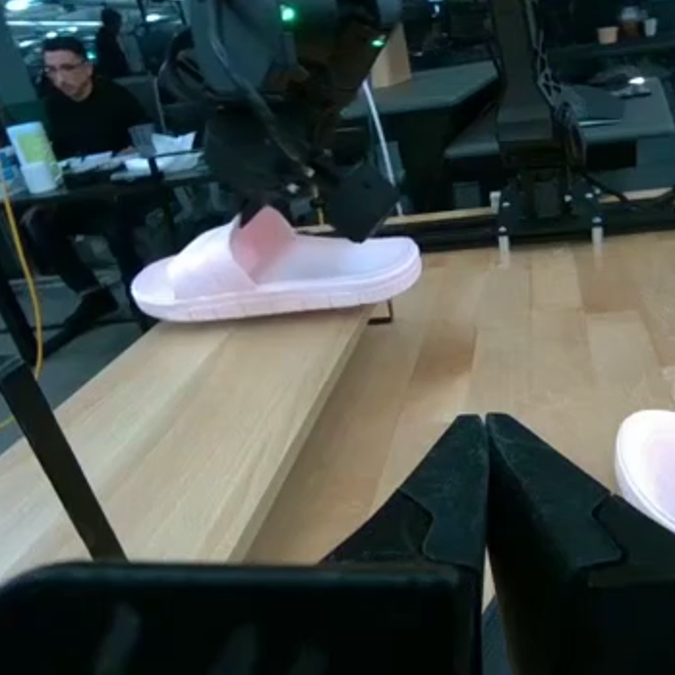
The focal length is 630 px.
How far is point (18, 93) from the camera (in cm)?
317.6
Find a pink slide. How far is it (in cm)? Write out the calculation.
Location: (252, 269)
Endpoints: (138, 274), (417, 245)
Size in pixels = √((417 - 138)² + (274 - 245)²) = 281 px
Real size ≈ 25.5 cm
Depth = focal length · real size / size in pixels = 630 · 25.5 / 281 = 57.2 cm
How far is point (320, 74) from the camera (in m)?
0.372
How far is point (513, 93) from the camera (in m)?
0.655
